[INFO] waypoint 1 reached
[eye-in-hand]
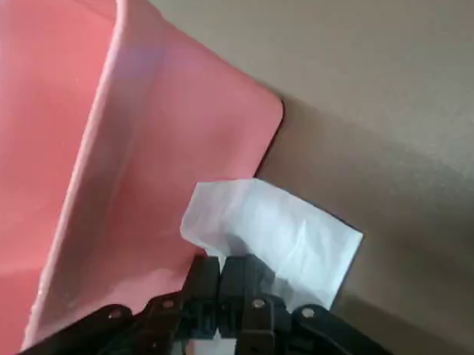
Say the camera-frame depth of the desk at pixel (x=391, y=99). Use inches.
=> ~5 inches
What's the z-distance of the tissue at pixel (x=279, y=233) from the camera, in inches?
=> ~6 inches
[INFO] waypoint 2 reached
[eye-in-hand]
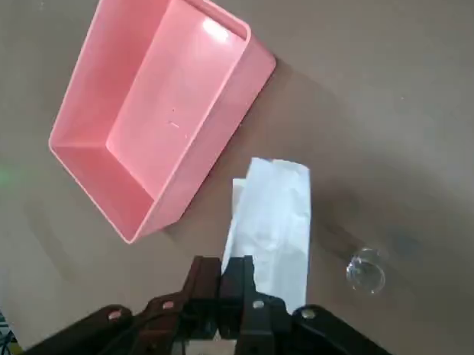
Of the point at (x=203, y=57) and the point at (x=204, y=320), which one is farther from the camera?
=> the point at (x=203, y=57)
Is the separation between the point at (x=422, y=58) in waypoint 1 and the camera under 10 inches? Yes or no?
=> yes
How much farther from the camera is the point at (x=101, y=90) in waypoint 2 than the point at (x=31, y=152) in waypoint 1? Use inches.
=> 8 inches
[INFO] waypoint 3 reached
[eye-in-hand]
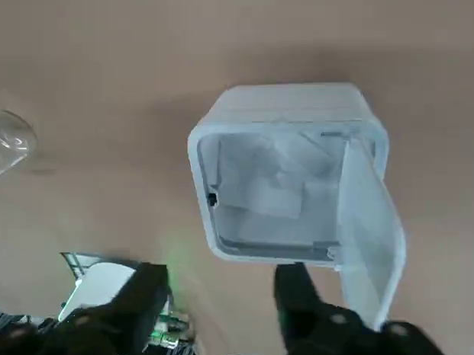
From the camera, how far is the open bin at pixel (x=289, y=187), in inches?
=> ~12 inches
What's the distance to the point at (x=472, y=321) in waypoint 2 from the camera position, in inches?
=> ~12 inches
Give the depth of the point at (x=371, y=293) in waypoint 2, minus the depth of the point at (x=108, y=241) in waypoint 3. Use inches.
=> -6 inches
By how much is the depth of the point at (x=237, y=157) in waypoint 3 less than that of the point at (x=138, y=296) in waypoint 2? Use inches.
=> 10 inches
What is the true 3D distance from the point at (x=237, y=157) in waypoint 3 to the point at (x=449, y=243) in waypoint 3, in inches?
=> ~13 inches
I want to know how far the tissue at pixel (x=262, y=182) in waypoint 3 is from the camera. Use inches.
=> ~12 inches
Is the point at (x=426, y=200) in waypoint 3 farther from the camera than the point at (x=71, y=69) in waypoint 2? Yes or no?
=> no
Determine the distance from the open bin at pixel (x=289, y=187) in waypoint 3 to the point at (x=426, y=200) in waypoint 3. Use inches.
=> ~7 inches
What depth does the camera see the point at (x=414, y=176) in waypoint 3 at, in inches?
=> ~14 inches
